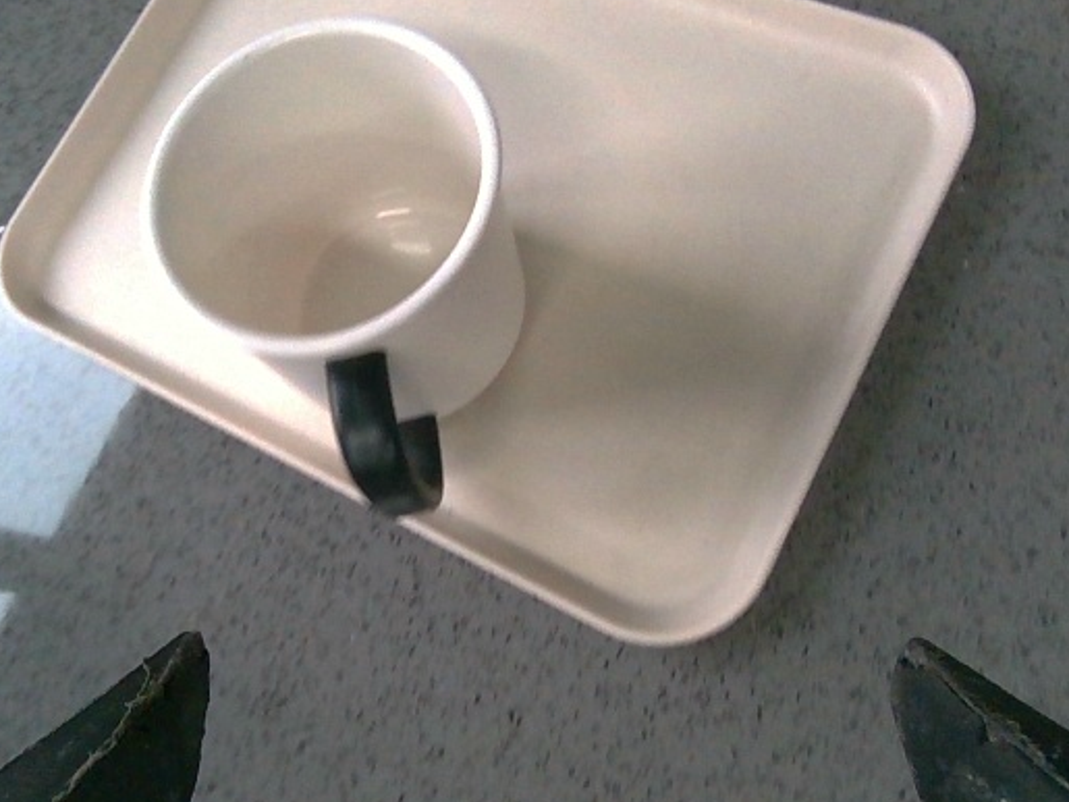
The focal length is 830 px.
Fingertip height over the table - 0.157 m
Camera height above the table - 0.260 m
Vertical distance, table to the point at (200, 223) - 0.075 m
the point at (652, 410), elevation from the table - 0.000 m
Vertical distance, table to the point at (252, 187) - 0.064 m
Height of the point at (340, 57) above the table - 0.083 m
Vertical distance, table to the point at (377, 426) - 0.072 m
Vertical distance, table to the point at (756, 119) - 0.000 m
